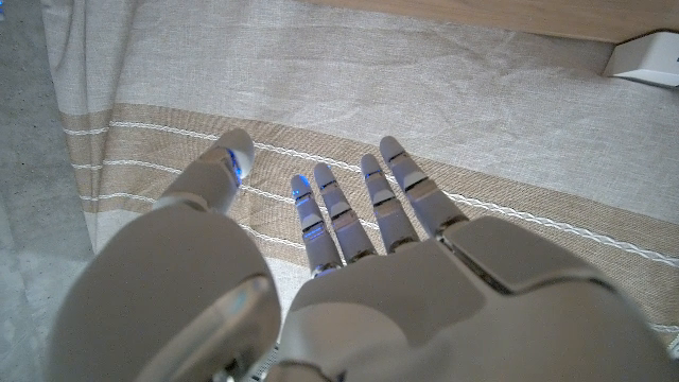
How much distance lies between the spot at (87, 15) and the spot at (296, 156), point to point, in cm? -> Approximately 69.1 centimetres.
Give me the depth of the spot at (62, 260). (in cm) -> Approximately 83.7 centimetres.
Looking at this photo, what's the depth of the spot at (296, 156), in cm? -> Approximately 54.9 centimetres.
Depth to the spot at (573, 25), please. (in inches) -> Approximately 13.5 inches.
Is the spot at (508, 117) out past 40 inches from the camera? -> Nope.
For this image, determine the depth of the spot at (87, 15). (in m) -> Approximately 0.639 metres.
